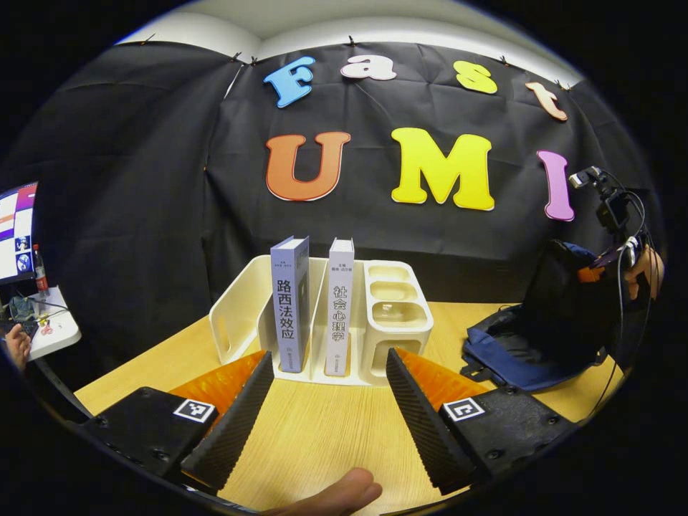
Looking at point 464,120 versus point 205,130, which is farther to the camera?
point 205,130

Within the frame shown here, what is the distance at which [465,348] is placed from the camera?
1.274 feet

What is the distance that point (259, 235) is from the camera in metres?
0.762

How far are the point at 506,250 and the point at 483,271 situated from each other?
0.117 meters

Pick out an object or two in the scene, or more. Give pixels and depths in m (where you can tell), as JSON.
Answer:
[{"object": "schoolbag", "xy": [517, 347]}, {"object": "cream bookshelf", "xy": [241, 315], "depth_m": 0.383}, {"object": "monitor", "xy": [11, 233]}]

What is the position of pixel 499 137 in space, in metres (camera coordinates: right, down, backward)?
(0.543, -0.467, -0.535)

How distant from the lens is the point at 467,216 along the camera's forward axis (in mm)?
636

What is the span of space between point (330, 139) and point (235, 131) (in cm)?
40.0

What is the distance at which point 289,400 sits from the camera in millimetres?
252

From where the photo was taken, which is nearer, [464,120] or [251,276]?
[251,276]

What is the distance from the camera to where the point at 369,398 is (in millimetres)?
272

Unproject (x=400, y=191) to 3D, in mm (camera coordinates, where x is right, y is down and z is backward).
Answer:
(181, -236, -670)

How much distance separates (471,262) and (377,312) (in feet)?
1.584

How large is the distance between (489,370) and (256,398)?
39.3 cm

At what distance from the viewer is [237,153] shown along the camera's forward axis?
71.7cm

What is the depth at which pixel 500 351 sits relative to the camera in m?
0.332

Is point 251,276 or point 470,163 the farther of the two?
point 470,163

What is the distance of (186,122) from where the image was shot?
0.567 meters
